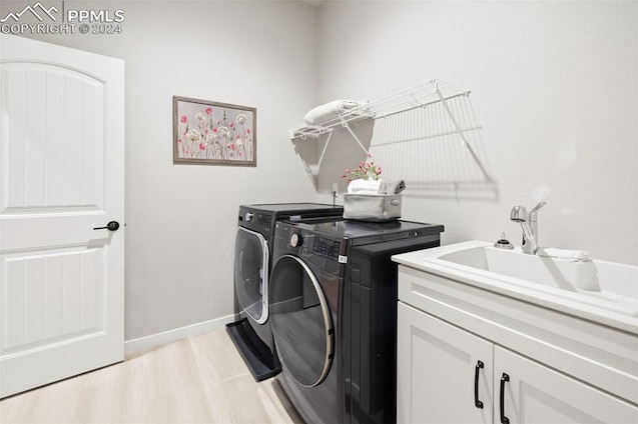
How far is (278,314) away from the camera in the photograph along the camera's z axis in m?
1.60

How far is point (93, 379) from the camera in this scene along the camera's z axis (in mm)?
1818

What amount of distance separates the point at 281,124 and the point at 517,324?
234cm

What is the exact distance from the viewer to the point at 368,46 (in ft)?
7.35

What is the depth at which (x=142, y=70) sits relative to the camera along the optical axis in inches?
81.8

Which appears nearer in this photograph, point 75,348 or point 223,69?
point 75,348

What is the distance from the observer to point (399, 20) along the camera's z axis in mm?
1968

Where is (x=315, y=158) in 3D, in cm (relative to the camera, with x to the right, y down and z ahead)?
(-3, -52, 290)

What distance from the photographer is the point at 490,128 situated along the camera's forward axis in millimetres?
1497

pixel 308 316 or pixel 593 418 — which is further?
pixel 308 316

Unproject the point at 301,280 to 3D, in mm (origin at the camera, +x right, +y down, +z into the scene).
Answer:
(-82, 332, 1448)

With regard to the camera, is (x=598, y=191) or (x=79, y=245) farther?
(x=79, y=245)

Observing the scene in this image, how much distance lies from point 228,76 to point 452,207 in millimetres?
1959

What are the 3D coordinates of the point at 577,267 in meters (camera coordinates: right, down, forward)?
(0.96, 0.21, 1.11)

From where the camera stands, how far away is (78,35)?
6.15 ft

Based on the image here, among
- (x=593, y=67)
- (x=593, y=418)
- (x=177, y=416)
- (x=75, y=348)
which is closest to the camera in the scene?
(x=593, y=418)

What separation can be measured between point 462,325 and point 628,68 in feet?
3.63

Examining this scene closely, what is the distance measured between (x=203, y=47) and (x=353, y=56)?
116cm

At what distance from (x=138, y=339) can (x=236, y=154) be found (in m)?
1.55

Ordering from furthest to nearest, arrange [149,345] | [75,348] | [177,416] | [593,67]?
[149,345] > [75,348] > [177,416] > [593,67]

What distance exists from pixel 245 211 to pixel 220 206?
28cm

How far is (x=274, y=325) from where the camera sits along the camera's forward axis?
5.40 ft

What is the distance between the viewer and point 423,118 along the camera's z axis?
1.84 metres
